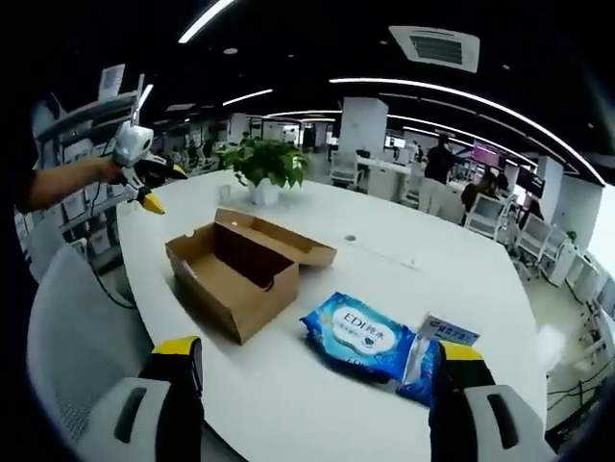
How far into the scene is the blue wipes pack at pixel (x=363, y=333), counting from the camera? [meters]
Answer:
0.293 meters
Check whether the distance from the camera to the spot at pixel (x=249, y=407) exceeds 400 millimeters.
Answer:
nope
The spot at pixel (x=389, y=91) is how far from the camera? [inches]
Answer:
151.2 inches
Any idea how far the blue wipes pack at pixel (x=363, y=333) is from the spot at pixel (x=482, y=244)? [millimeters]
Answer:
839 millimeters
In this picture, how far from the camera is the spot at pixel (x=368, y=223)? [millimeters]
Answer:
774 millimeters
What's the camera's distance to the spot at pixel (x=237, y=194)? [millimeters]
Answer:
1016 millimeters
